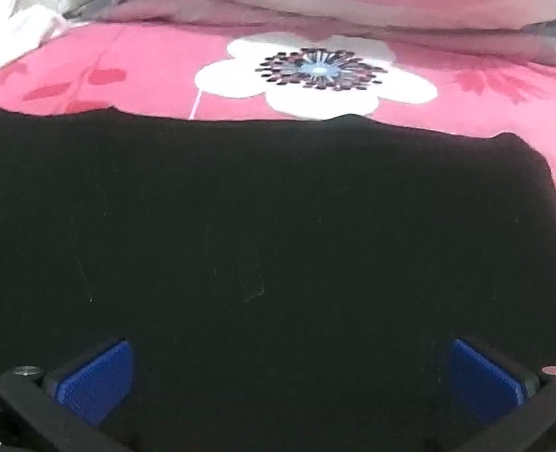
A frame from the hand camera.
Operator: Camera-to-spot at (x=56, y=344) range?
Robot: Around 19.8 cm.
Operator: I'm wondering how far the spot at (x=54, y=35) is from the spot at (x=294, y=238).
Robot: About 53.8 cm, straight-line.
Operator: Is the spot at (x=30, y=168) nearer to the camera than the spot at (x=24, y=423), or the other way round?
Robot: The spot at (x=24, y=423) sits closer.
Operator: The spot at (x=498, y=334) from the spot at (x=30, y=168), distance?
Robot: The distance is about 30.9 cm.
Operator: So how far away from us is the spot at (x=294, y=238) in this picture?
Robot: Close to 25.9 cm.
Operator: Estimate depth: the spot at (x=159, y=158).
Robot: About 32.7 cm from the camera.
